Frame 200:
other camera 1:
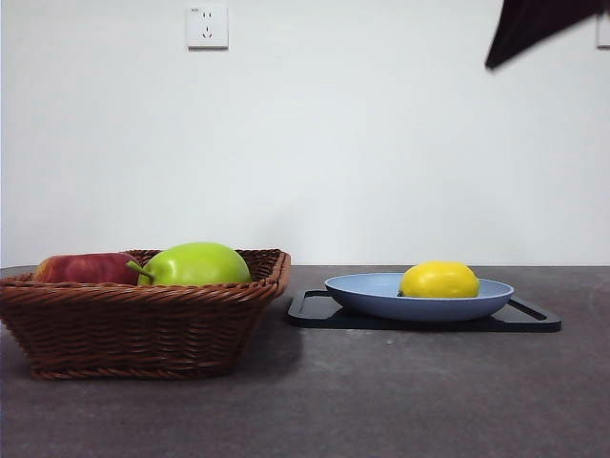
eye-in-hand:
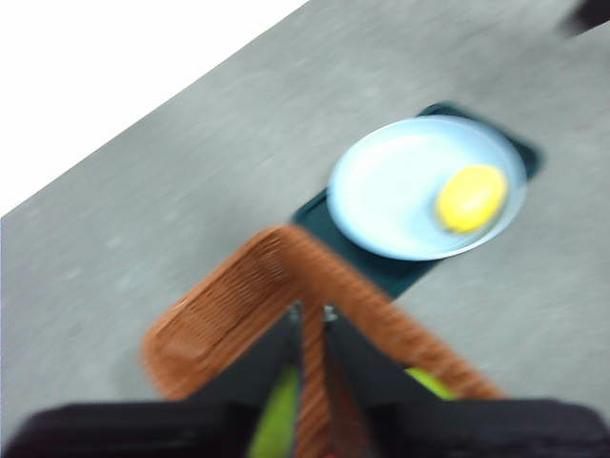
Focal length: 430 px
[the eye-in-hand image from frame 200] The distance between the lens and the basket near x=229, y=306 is 457 mm.
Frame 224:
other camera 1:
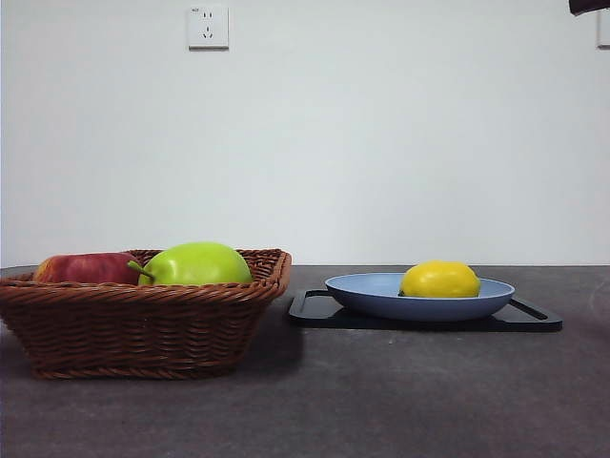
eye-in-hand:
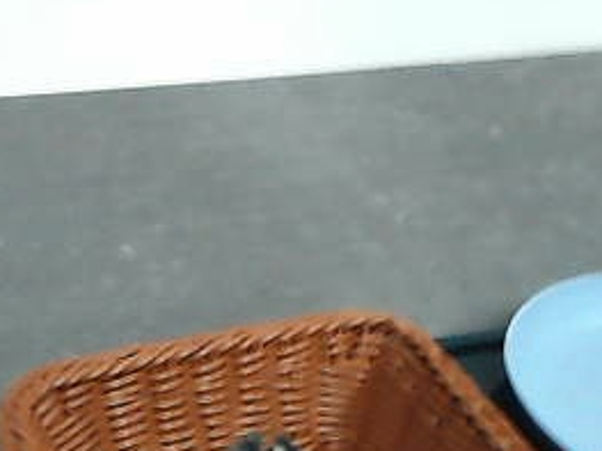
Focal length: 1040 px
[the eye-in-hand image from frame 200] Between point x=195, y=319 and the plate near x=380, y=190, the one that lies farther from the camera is the plate near x=380, y=190.
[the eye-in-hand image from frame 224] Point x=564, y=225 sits 695 mm from the camera.
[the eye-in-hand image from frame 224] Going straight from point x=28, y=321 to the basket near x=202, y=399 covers 140 mm.
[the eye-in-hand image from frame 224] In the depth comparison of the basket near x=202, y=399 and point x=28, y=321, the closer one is the basket near x=202, y=399.
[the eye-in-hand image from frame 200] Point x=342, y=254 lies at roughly 490 mm from the camera.
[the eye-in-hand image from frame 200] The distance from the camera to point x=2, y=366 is 520 mm.
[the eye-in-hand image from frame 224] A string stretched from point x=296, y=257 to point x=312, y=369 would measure 162 mm.
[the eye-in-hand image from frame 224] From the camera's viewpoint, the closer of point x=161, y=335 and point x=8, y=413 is point x=8, y=413.
